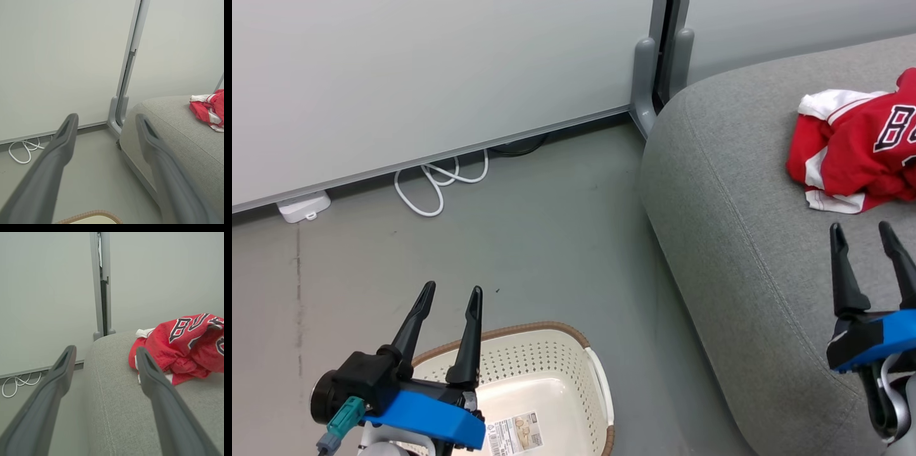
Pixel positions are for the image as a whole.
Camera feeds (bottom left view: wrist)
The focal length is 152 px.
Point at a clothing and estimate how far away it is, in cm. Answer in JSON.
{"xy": [189, 347], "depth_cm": 24.5}
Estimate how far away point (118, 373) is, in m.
0.336
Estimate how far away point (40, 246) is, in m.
0.553
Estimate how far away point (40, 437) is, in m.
0.056
